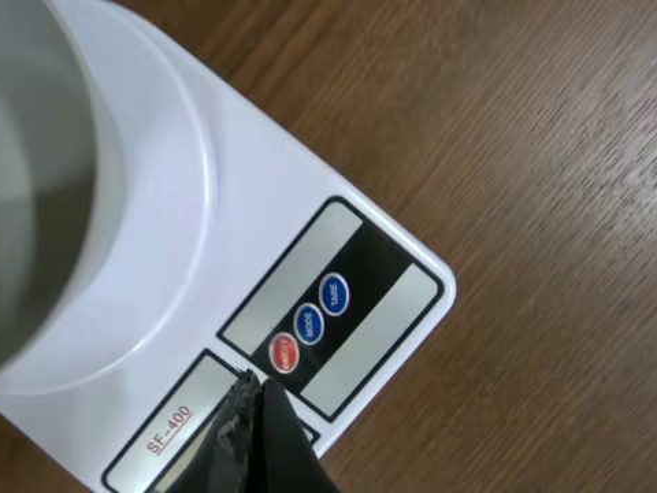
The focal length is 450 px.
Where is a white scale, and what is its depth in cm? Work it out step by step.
Pixel: (279, 282)
Edge pixels: (26, 432), (275, 124)
Span in pixels = sqrt((275 - 26)^2 + (432 - 124)^2) = 396 px
True span ≈ 15.0 cm
Distance from the camera = focal length * true span / span in pixels = 450 * 15.0 / 396 = 17.0 cm
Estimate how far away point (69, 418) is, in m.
0.17
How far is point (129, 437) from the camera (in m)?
0.17
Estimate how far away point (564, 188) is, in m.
0.17
